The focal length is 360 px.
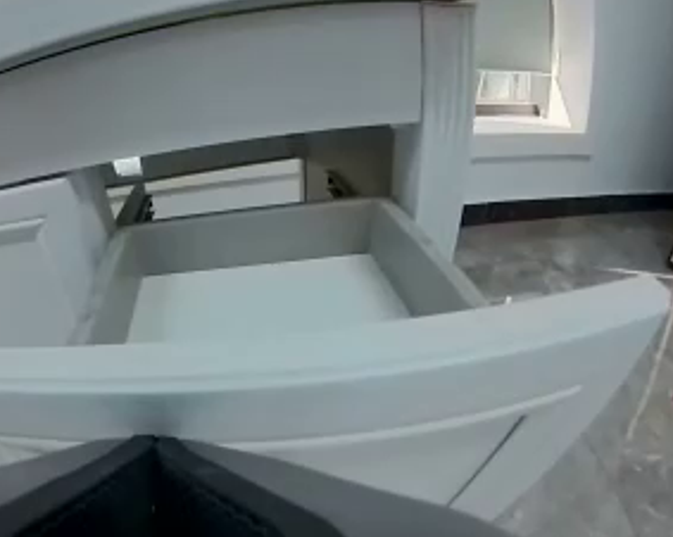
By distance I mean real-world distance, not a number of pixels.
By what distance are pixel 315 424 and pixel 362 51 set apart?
0.835 ft

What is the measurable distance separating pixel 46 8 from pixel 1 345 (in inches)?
15.13

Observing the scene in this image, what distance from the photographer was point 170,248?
0.320 meters

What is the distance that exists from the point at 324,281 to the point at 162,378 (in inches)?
10.19

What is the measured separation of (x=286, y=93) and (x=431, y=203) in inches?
6.43

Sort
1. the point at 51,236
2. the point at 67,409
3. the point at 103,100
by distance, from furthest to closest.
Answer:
the point at 51,236 > the point at 103,100 > the point at 67,409

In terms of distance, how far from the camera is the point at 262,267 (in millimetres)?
358

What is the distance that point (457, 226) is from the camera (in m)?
0.370

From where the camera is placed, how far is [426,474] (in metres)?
0.154

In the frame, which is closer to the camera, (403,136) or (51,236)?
(51,236)

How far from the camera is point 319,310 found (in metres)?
0.317

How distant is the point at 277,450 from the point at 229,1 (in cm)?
23.9

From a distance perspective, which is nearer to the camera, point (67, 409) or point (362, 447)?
point (67, 409)

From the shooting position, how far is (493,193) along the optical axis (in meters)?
1.644

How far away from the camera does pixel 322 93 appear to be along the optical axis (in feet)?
0.874

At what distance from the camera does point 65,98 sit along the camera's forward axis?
19.8 centimetres

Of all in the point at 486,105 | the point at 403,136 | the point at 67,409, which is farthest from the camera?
the point at 486,105

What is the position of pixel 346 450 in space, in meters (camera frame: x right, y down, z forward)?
(0.007, 0.064, 0.127)

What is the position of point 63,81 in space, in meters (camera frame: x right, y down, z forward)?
(-0.185, -0.143, 0.190)

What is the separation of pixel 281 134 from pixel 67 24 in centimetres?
17.3

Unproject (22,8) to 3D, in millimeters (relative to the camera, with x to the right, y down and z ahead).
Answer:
(-175, -173, 135)

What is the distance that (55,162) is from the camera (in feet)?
0.722

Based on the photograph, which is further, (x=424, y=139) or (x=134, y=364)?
(x=424, y=139)
